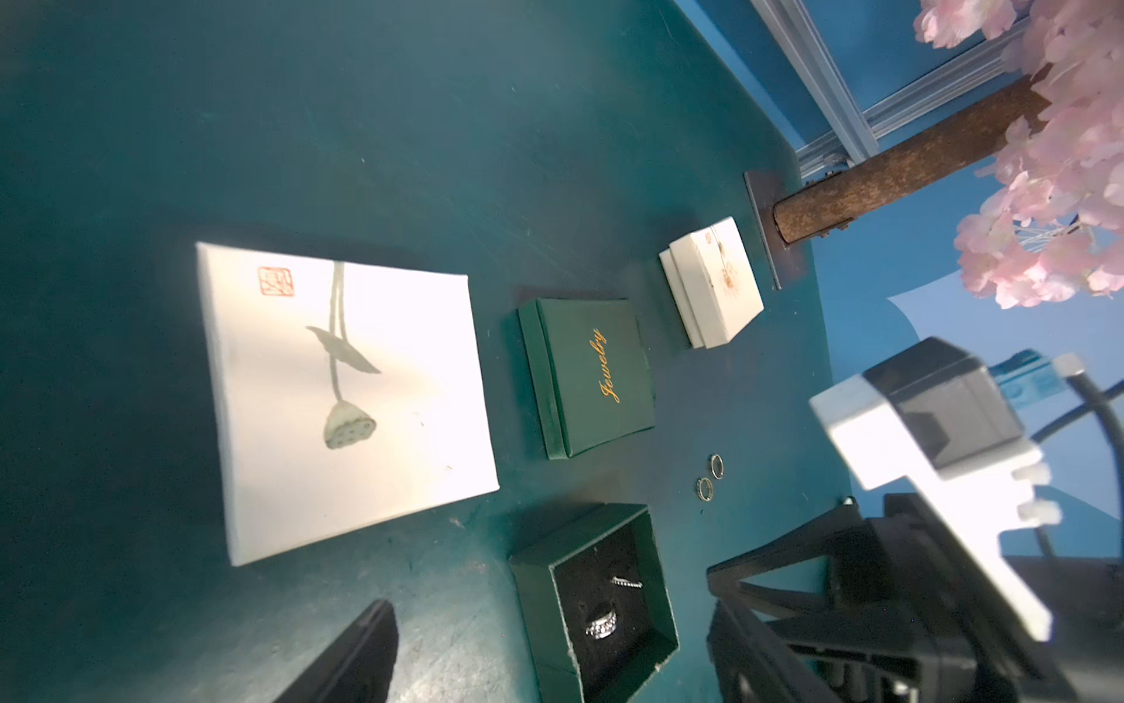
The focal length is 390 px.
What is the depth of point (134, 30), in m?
0.137
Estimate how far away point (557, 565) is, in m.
0.185
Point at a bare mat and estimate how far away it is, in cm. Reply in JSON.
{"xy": [426, 152], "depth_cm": 20.3}
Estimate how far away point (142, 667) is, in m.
0.116
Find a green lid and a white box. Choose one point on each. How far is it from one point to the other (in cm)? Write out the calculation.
Green lid: at (593, 371), depth ≈ 22.8 cm
White box: at (341, 396), depth ≈ 13.0 cm
Gap in the image plane ≈ 9.2 cm
Depth gap = 22.8 - 13.0 = 9.8 cm
Straight-line distance = sqrt(gap in the image plane^2 + depth gap^2) = sqrt(9.2^2 + 9.8^2) = 13.4 cm
